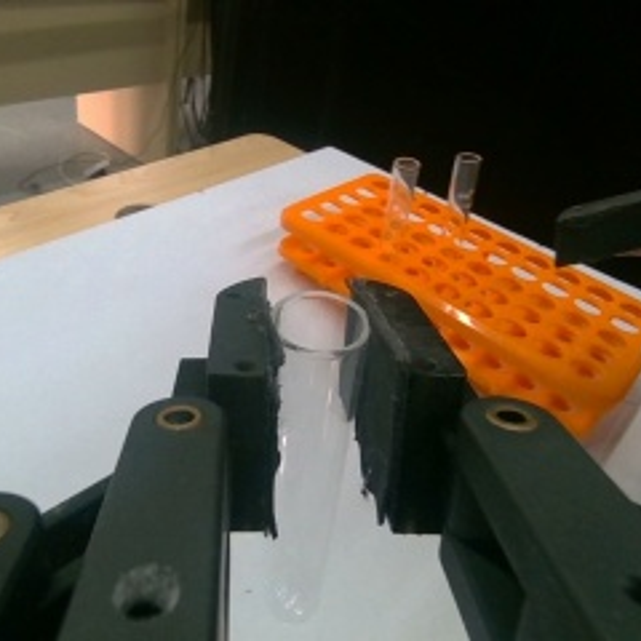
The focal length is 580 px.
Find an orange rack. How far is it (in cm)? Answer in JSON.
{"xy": [551, 337], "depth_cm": 34.0}
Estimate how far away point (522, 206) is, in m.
1.118
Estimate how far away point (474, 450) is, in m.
0.069
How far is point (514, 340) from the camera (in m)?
0.333
